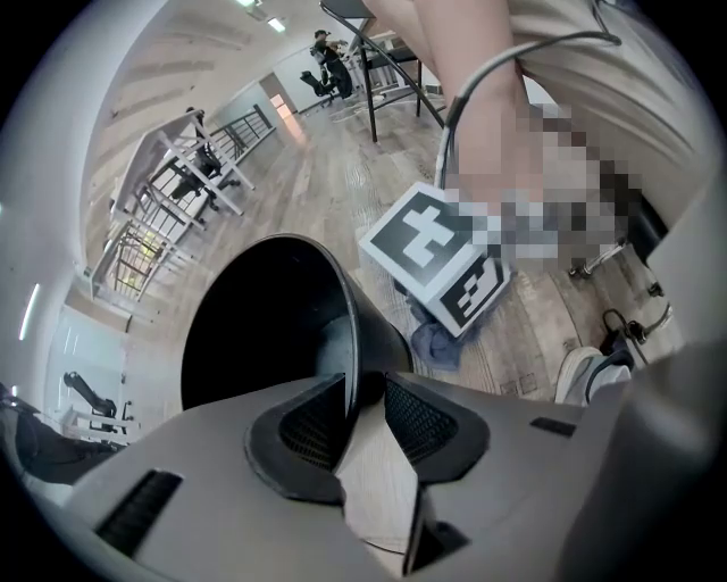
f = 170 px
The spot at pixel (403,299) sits 34.6 centimetres from the camera.
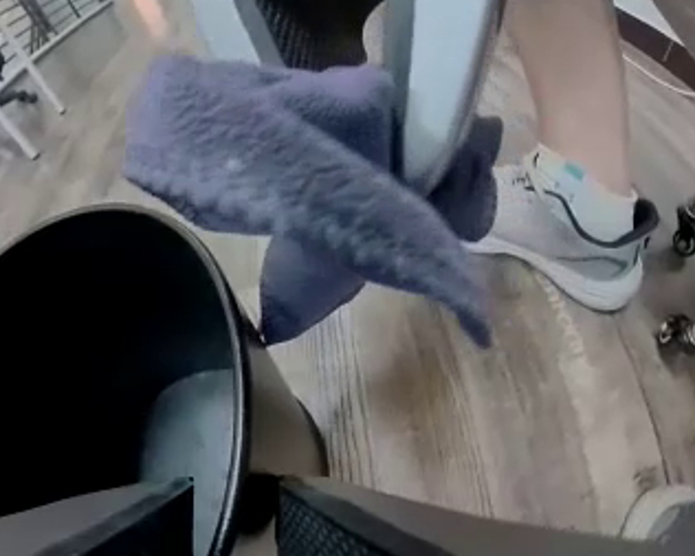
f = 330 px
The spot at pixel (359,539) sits 5.9 centimetres from the camera.
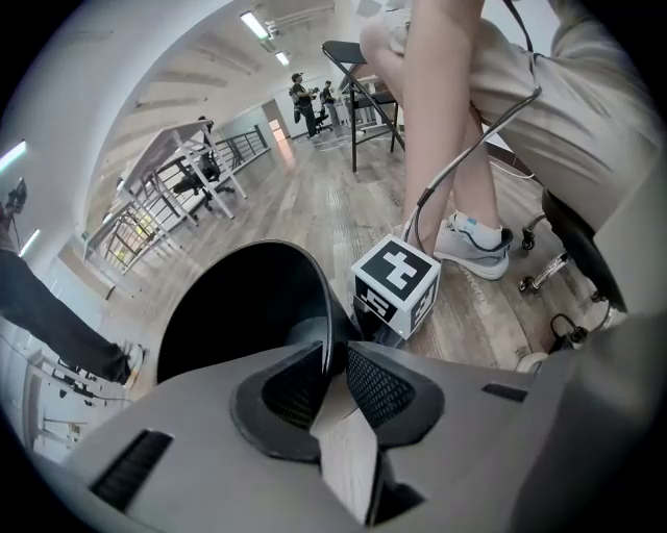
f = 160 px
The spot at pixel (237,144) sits 296.0 centimetres from the camera.
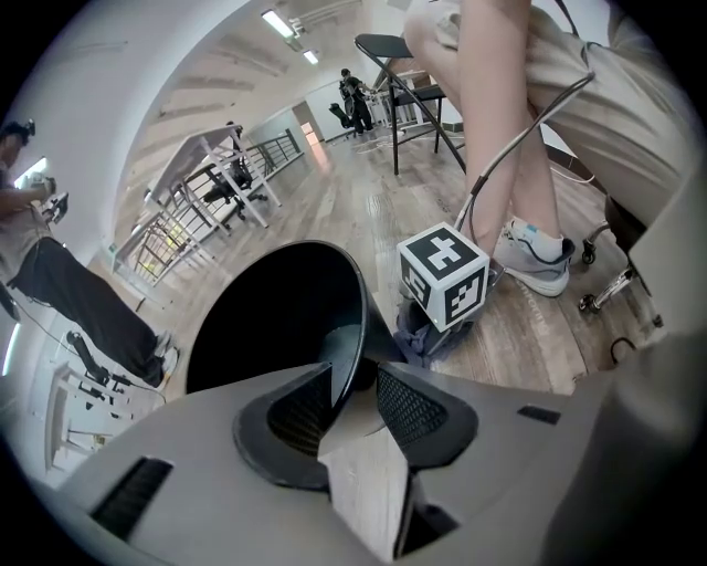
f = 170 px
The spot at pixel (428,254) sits 14.7 centimetres from the camera.
